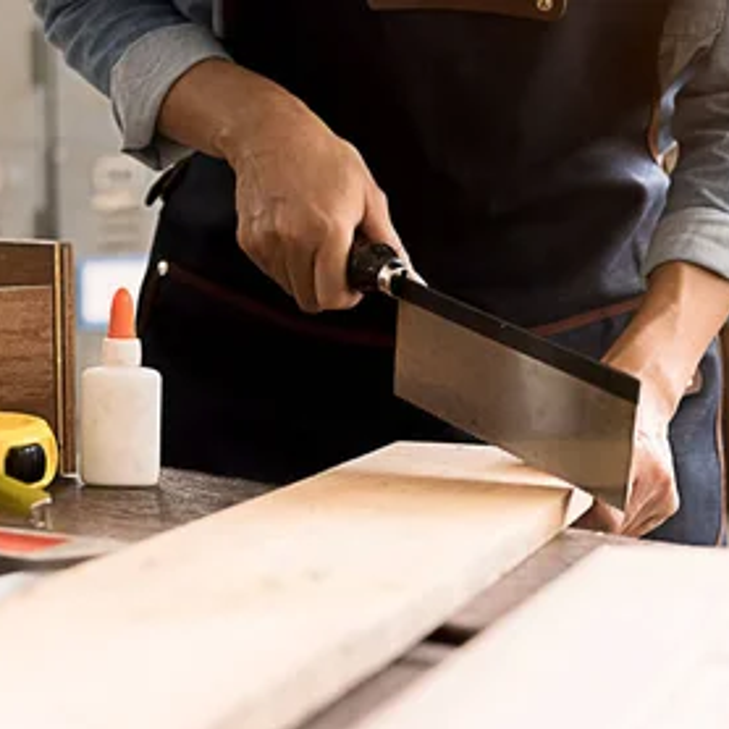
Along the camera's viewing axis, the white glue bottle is 1.85 m out.
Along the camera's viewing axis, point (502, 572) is 1.60 m out.
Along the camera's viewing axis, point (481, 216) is 2.03 m out.
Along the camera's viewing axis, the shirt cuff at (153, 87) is 1.97 m out.
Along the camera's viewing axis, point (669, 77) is 2.02 m out.
